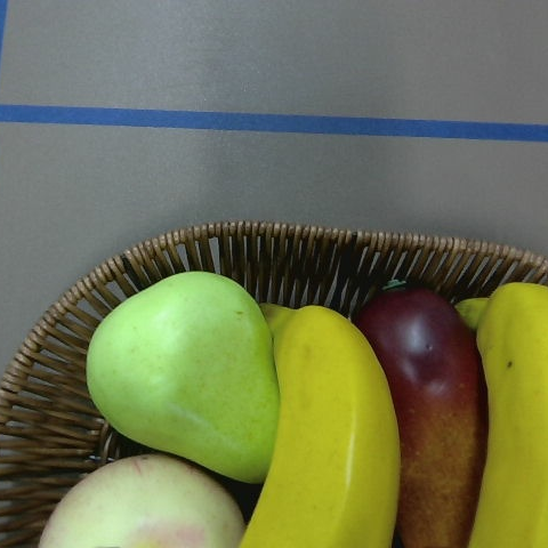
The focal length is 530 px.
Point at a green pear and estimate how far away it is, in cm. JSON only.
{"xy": [180, 371], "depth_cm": 19.1}
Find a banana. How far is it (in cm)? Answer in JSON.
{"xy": [332, 480], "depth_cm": 15.2}
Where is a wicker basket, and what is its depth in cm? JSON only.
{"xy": [43, 436], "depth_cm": 23.3}
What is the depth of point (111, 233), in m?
0.273
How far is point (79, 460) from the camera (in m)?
0.245
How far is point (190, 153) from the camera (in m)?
0.281
